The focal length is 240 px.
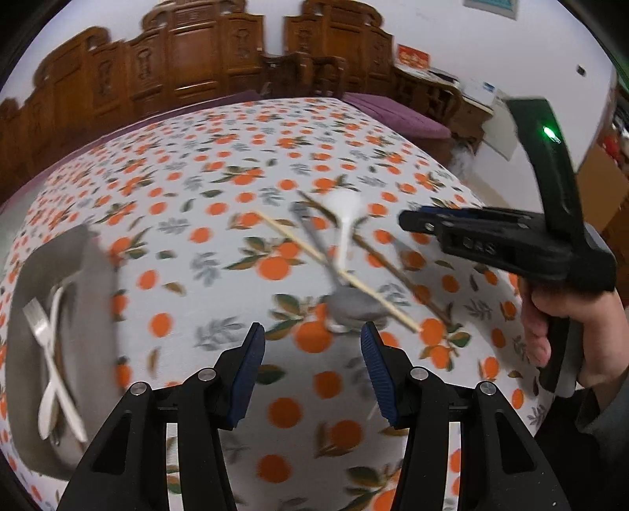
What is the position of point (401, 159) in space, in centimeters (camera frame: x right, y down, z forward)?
(14.9, -18.2, 36.2)

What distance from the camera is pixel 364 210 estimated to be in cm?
24.3

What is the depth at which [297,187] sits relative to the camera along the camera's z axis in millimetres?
274

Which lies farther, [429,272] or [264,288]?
[429,272]

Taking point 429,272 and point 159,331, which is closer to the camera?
point 159,331

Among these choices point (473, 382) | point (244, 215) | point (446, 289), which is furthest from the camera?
point (244, 215)

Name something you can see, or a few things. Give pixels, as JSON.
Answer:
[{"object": "white fork", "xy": [39, 326]}]

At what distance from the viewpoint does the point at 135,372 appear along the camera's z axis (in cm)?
13.1

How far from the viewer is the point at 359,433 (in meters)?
0.129

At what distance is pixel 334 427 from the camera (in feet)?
0.430

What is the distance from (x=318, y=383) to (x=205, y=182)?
25.8 centimetres

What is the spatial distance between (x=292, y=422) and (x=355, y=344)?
0.072 metres

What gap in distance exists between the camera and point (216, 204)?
24.4cm

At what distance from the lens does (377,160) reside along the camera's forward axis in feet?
1.130

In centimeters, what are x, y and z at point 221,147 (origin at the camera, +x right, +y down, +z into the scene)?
(-14.5, -18.8, 32.8)

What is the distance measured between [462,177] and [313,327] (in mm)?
1757

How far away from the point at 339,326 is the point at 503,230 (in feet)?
0.403

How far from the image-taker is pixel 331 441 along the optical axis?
4.93 inches
